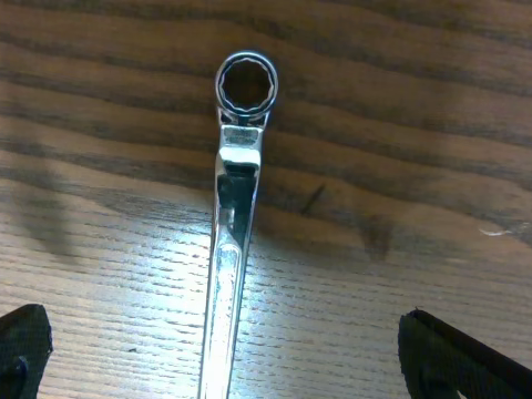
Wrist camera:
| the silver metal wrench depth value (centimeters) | 9 |
